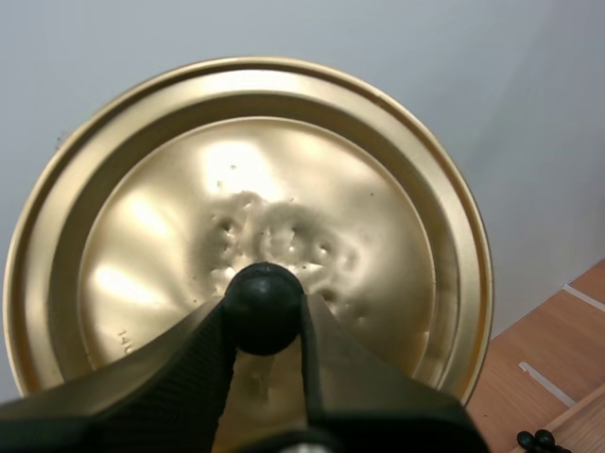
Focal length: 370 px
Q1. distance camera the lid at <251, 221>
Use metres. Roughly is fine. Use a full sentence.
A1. The lid at <251, 221> lies at roughly 0.16 metres from the camera.

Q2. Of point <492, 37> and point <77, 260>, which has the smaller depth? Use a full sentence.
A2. Comparing point <492, 37> with point <77, 260>, the nearer to the camera is point <77, 260>.

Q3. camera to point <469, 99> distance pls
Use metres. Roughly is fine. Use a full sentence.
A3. From the lens, point <469, 99> is about 0.41 metres away.

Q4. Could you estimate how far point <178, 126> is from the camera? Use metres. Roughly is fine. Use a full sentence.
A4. Judging by eye, point <178, 126> is 0.16 metres from the camera.

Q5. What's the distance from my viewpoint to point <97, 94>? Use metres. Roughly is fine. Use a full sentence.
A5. The camera is separated from point <97, 94> by 0.27 metres.

